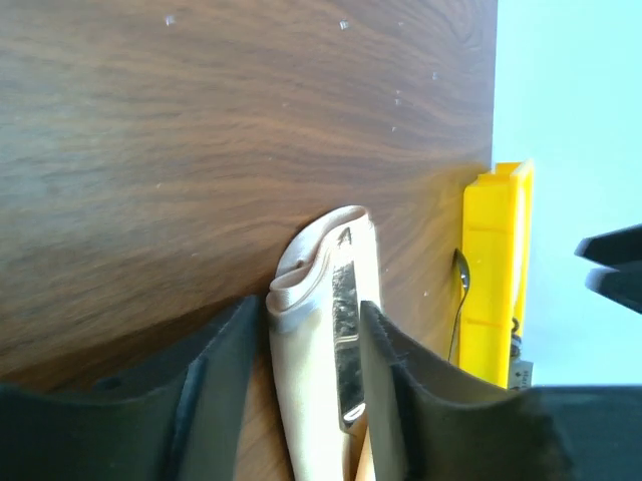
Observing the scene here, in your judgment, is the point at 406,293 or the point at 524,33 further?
the point at 524,33

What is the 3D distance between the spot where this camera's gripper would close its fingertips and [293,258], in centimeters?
2.7

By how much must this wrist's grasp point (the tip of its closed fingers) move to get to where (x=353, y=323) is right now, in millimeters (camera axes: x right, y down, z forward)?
(22, 17, 58)

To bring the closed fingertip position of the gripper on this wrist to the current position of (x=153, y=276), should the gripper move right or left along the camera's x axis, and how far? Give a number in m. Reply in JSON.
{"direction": "left", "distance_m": 0.044}

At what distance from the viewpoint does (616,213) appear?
0.625m

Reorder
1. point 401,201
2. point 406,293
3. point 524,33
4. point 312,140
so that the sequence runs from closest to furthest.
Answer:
point 312,140 < point 401,201 < point 406,293 < point 524,33

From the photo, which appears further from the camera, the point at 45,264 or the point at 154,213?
the point at 154,213

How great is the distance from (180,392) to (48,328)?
46mm

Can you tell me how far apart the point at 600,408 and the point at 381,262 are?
0.235m

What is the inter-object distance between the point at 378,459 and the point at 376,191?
0.179 m

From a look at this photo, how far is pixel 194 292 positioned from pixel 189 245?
0.016 metres

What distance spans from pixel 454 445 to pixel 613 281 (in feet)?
0.762

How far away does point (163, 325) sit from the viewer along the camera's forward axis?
0.120 m

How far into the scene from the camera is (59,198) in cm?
9.2

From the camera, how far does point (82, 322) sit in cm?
9.9

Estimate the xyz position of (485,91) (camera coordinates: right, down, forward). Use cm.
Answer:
(22.2, -21.5, 54.8)

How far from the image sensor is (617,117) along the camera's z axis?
59.9 cm

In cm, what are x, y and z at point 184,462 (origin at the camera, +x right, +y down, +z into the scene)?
(-2.7, 4.1, 7.2)

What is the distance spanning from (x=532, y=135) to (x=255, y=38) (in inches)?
25.50

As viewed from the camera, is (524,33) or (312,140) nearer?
(312,140)

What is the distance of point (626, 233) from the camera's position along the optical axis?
270mm

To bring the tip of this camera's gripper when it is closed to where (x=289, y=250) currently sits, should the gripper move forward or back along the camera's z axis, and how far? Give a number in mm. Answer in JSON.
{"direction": "forward", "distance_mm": 22}

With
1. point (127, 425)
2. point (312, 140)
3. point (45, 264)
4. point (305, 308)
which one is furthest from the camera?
point (312, 140)

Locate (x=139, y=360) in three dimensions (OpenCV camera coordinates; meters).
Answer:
(-0.055, 0.034, 0.114)

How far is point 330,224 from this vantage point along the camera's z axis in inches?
7.43

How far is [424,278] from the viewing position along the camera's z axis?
0.359 meters

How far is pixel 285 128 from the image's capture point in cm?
16.5
